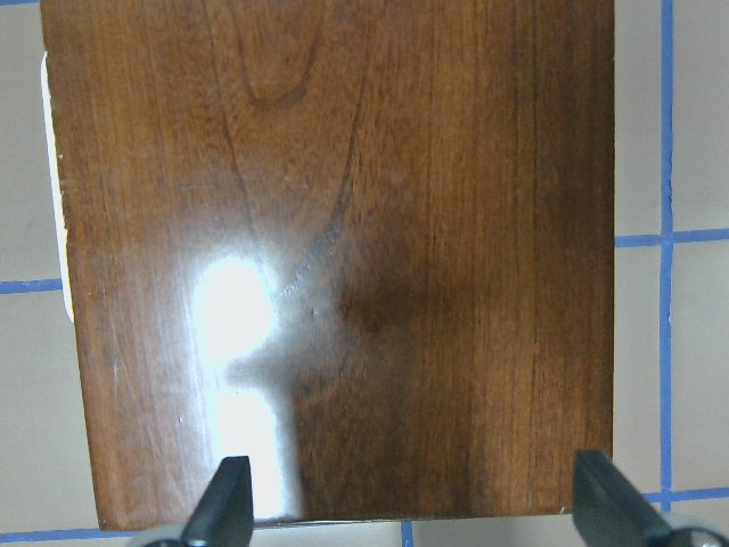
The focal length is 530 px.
How far back from the lens is point (661, 266)? Give it in cm. No need to be exact. Tell me briefly.
Answer:
Close to 47 centimetres.
In this picture, how far from the camera is point (162, 484)? Give it in cm. No need to be exact. Answer in a sentence.
Answer:
The depth is 26 centimetres.
depth from camera for point (230, 91)
Give it in cm. No need to be exact. Answer in a sentence.
Answer:
Its depth is about 24 centimetres.
I need to know if point (279, 107) is closer than 10 centimetres to the camera. Write 1 for yes and 0 for no.
Answer:
0
Estimate the camera's range to point (517, 325). Give it in cm. No need to be exact. Tell me briefly.
Answer:
About 25 centimetres from the camera.
Give me the depth of point (277, 312). Give it in cm. No need to be exact. Tell me briefly.
Answer:
Maybe 25 centimetres.
